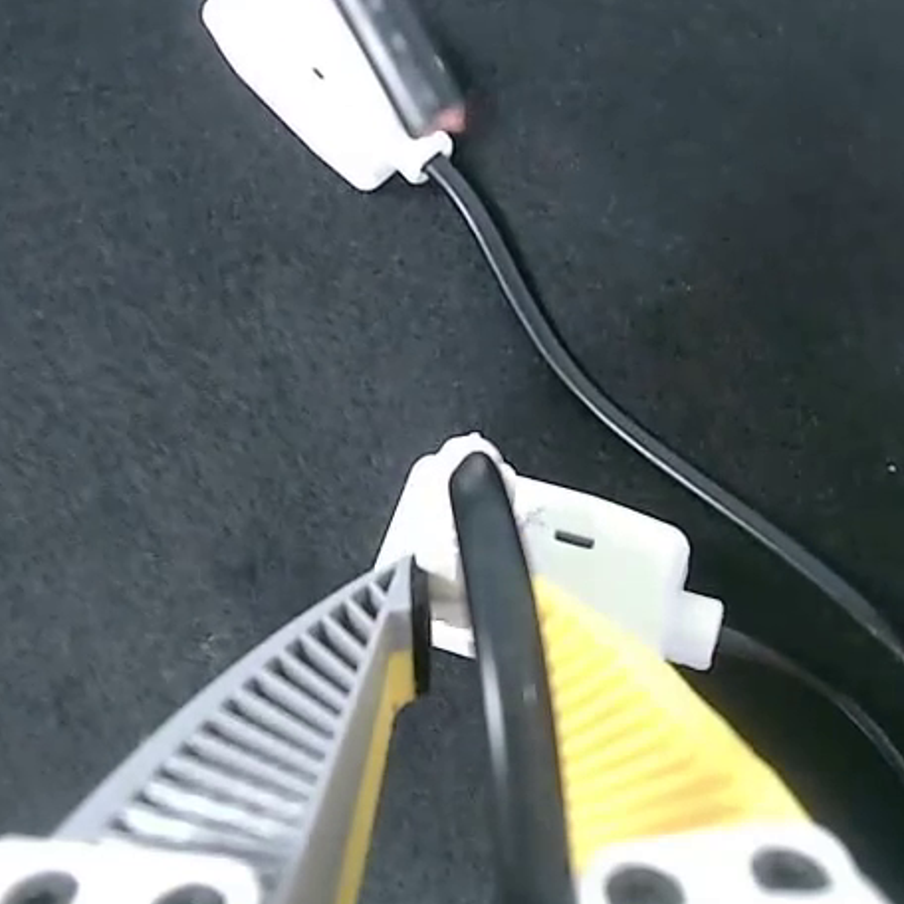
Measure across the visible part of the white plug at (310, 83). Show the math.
True span: about 2.2 cm
Endpoints: (276, 112), (357, 44)
Span in pixels = sqrt((357 - 276)^2 + (112 - 44)^2) = 106 px
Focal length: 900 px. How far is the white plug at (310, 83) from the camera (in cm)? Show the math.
Depth = focal length * true span / span in pixels = 900 * 2.2 / 106 = 18.7 cm
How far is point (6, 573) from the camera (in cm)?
17.9
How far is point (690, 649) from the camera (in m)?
0.14
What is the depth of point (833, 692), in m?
0.15
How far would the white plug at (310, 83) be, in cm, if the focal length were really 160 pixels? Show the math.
Depth = focal length * true span / span in pixels = 160 * 2.2 / 106 = 3.3 cm
